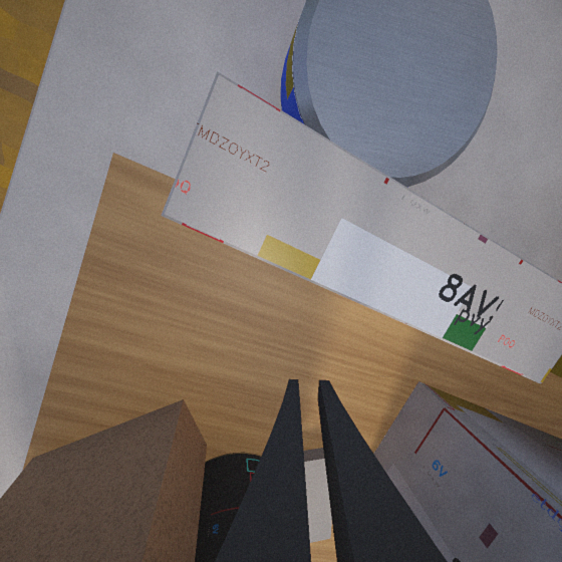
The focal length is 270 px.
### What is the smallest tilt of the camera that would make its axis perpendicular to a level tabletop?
approx. 17 degrees

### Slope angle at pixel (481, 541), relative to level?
approx. 90 degrees

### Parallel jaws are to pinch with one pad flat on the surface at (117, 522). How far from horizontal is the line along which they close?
approx. 0 degrees

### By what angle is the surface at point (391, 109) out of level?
approx. 0 degrees

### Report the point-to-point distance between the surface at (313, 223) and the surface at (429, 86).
approx. 0.080m

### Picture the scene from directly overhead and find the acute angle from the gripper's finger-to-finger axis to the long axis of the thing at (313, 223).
approx. 25 degrees

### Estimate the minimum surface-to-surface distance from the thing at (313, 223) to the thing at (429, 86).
approx. 0.004m

